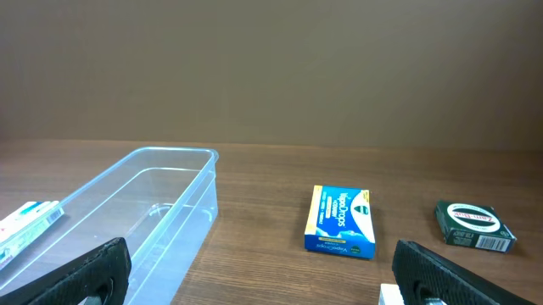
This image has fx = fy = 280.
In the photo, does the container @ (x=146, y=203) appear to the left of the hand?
yes
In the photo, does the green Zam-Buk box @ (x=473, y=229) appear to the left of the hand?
no
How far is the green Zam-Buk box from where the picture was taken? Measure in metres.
That's 0.334 m.
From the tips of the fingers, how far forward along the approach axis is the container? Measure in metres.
The container: 0.273 m.
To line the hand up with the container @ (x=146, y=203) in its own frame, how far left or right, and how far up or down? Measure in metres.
It's 0.188 m left and 0.174 m down in the gripper's frame.
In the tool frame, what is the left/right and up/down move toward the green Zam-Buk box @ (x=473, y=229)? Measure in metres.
You'd move 0.250 m right and 0.154 m down.
